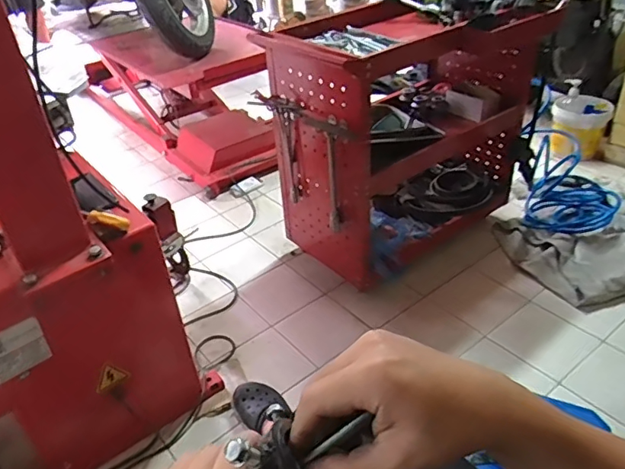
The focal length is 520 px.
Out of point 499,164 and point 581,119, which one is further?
point 581,119

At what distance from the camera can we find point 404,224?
66.00 inches

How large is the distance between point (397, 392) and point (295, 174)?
1288 millimetres

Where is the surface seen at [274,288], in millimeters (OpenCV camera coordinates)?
(-124, 171, 1650)

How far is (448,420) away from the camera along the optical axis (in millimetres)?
278

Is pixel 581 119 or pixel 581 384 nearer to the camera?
pixel 581 384

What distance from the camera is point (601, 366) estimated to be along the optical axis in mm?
1353

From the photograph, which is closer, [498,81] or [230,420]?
[230,420]

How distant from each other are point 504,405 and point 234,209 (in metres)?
1.822

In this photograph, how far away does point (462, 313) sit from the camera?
59.89 inches

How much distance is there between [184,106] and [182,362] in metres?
1.785

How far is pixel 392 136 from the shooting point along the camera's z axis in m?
1.474

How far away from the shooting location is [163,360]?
117.7 cm

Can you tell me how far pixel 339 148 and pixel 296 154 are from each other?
0.777 feet

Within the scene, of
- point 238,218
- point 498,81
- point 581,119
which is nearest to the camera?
point 498,81

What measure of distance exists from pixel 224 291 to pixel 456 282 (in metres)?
0.725

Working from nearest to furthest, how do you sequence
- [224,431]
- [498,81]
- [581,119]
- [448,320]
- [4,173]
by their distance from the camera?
[4,173] < [224,431] < [448,320] < [498,81] < [581,119]

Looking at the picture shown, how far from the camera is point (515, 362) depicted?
1397 mm

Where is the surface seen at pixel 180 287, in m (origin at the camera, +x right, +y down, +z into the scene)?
(-0.428, 0.171, 1.656)

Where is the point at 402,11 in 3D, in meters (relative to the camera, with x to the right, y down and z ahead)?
(0.258, -0.645, 1.510)

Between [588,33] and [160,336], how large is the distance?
2.232 meters

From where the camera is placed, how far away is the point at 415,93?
5.791ft

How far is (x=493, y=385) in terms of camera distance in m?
0.306
